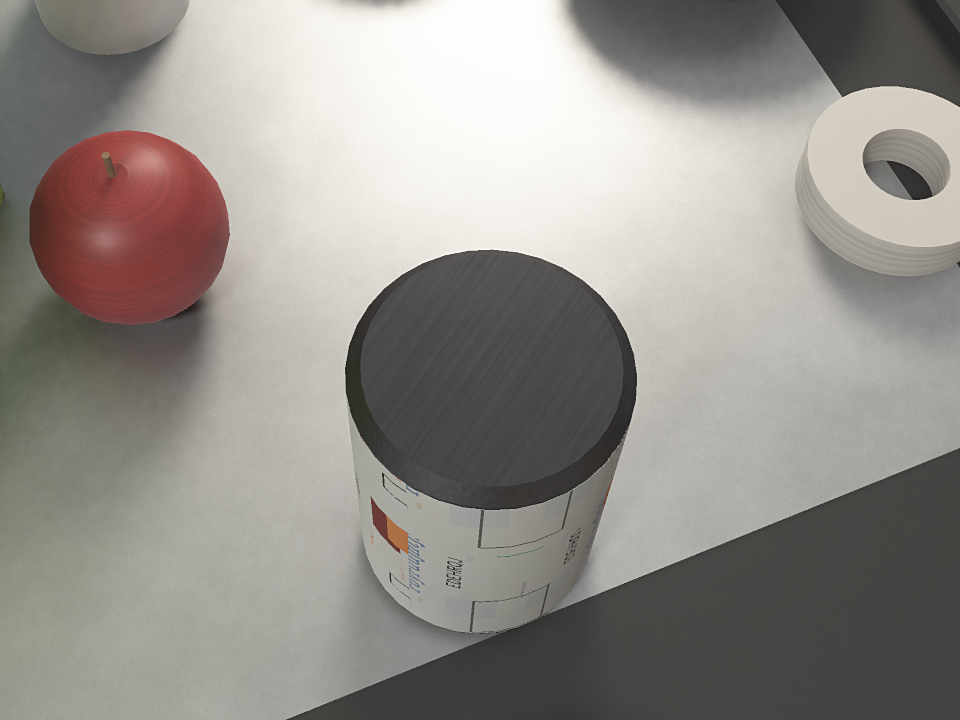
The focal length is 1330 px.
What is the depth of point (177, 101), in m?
0.508
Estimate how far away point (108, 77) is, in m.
0.512
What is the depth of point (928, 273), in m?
0.482
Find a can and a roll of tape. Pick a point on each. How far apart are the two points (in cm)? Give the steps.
Can: pixel (485, 434), depth ≈ 32.4 cm
Roll of tape: pixel (864, 208), depth ≈ 47.2 cm
Offset in the image plane ≈ 15.3 cm
Depth offset = 47.2 − 32.4 = 14.8 cm
Distance = √(offset in the image plane² + depth offset²) = √(15.3² + 14.8²) = 21.3 cm
